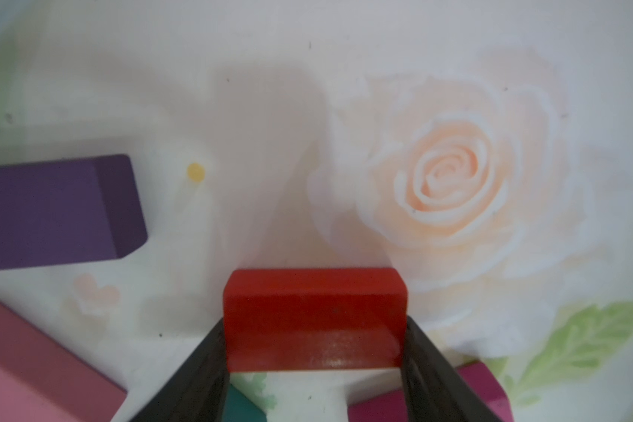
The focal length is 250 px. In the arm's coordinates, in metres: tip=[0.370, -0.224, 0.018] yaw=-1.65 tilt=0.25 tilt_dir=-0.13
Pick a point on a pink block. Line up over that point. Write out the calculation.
Pink block: at (24, 365)
Where the gripper would land: (318, 332)
Gap right in the image ~ -0.102 m
Gap up in the image ~ -0.004 m
Image right, in the arm's axes = (cos(yaw), sin(yaw)) = (cos(-1.65), sin(-1.65)) = (-0.079, -0.997)
Image up, in the arm's axes = (-sin(yaw), cos(yaw)) = (0.997, -0.079)
Move = gap right * image right + gap up * image up = -0.102 * (-0.079, -0.997) + (-0.004) * (0.997, -0.079) = (0.004, 0.102) m
Target = tip + move = (0.370, -0.224) + (0.004, 0.102) = (0.374, -0.122) m
Distance to move = sqrt(0.004**2 + 0.102**2) = 0.102 m
Lined up before moving (within 0.02 m)? 0.102 >= 0.02, so no
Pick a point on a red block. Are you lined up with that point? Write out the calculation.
Red block: at (314, 295)
Where the gripper would land: (318, 332)
Gap right in the image ~ -0.001 m
Gap up in the image ~ 0.021 m
Image right, in the arm's axes = (cos(yaw), sin(yaw)) = (cos(-1.65), sin(-1.65)) = (-0.079, -0.997)
Image up, in the arm's axes = (-sin(yaw), cos(yaw)) = (0.997, -0.079)
Move = gap right * image right + gap up * image up = -0.001 * (-0.079, -0.997) + 0.021 * (0.997, -0.079) = (0.021, -0.001) m
Target = tip + move = (0.370, -0.224) + (0.021, -0.001) = (0.391, -0.225) m
Distance to move = sqrt(0.021**2 + (-0.001)**2) = 0.021 m
Lined up (within 0.02 m)? 0.021 >= 0.02, so no
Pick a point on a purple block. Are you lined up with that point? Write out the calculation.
Purple block: at (48, 210)
Where the gripper would land: (318, 332)
Gap right in the image ~ -0.080 m
Gap up in the image ~ 0.049 m
Image right, in the arm's axes = (cos(yaw), sin(yaw)) = (cos(-1.65), sin(-1.65)) = (-0.079, -0.997)
Image up, in the arm's axes = (-sin(yaw), cos(yaw)) = (0.997, -0.079)
Move = gap right * image right + gap up * image up = -0.080 * (-0.079, -0.997) + 0.049 * (0.997, -0.079) = (0.055, 0.076) m
Target = tip + move = (0.370, -0.224) + (0.055, 0.076) = (0.425, -0.148) m
Distance to move = sqrt(0.055**2 + 0.076**2) = 0.094 m
Lined up (within 0.02 m)? 0.094 >= 0.02, so no
